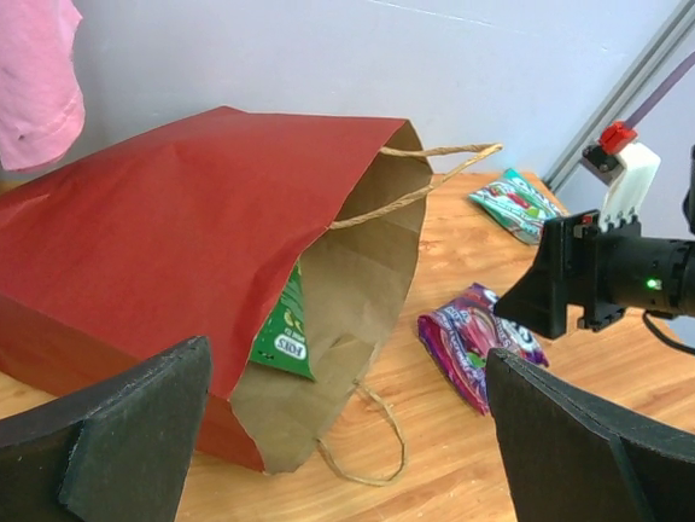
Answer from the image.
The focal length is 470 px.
Look at the green packet at (x=281, y=338). Is the bag at (x=168, y=236) closer to the camera than that, or farther?
Closer
Compared with the green packet at (x=281, y=338), which side is the bag at (x=168, y=236) on in the image, left or right?
Left
In the image, is the green packet at (x=281, y=338) down or up with respect to the bag at (x=168, y=236)?
Down
